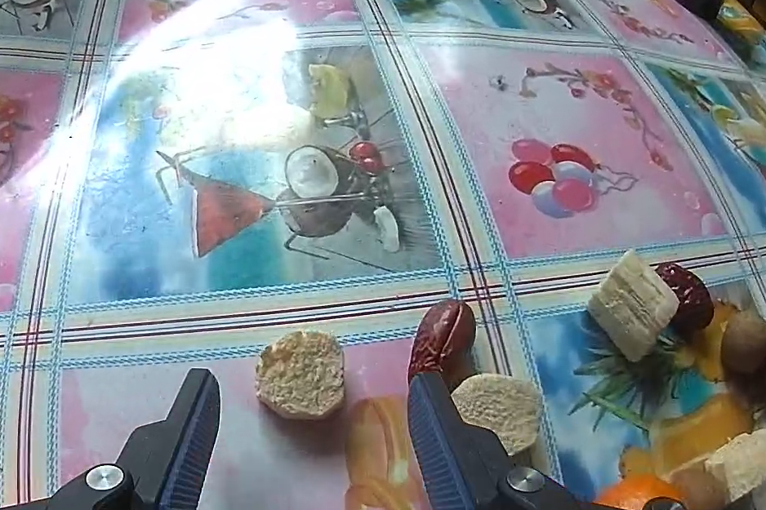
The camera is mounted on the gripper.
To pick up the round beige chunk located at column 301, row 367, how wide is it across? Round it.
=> 2 cm
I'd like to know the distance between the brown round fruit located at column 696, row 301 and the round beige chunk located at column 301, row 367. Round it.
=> 14 cm
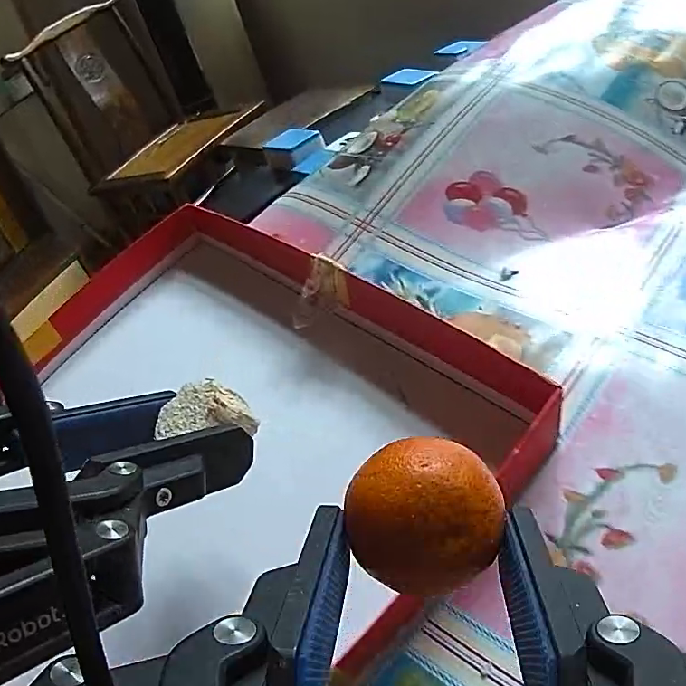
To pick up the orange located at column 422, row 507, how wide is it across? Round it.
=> 3 cm
